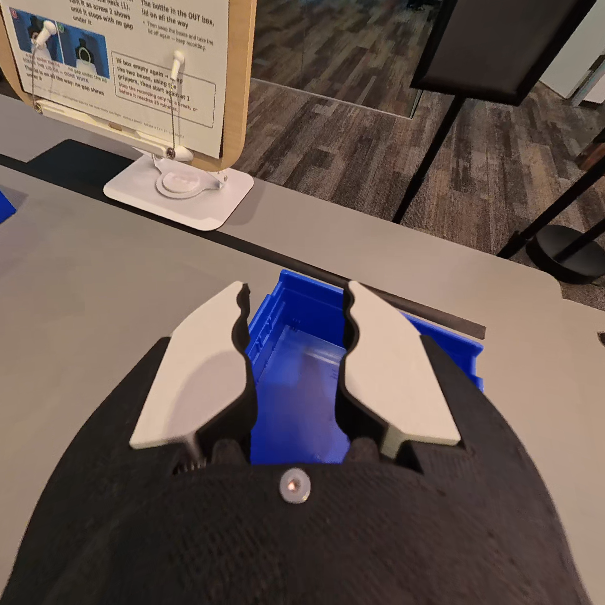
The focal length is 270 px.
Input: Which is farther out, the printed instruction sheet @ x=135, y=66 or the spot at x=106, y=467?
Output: the printed instruction sheet @ x=135, y=66
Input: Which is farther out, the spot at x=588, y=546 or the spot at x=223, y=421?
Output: the spot at x=588, y=546
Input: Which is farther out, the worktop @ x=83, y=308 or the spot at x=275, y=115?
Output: the spot at x=275, y=115
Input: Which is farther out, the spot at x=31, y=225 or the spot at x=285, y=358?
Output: the spot at x=31, y=225
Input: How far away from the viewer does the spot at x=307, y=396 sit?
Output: 12.5 in
